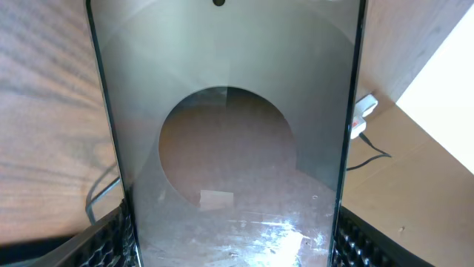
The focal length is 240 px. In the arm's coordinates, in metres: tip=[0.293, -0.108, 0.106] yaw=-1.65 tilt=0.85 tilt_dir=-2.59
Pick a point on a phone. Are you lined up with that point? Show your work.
Phone: at (227, 73)
Where the gripper would land, going straight down: (236, 218)
Gap right in the picture ≈ 0.019 m, ignoring height (the point only appears left of the landing spot because of the viewpoint)
Gap up in the picture ≈ 0.044 m
Picture right, in the arm's axes = (cos(yaw), sin(yaw)) = (cos(-1.65), sin(-1.65)) = (-0.079, -0.997)
Picture up, in the arm's axes = (-sin(yaw), cos(yaw)) = (0.997, -0.079)
Move = gap right × picture right + gap up × picture up = 0.019 × (-0.079, -0.997) + 0.044 × (0.997, -0.079) = (0.042, -0.022) m
Goal = tip + move = (0.293, -0.108) + (0.042, -0.022) = (0.335, -0.130) m
Length of the move = √(0.042² + (-0.022)²) = 0.047 m
Lined up (within 0.02 m)? 0.047 ≥ 0.02, so no
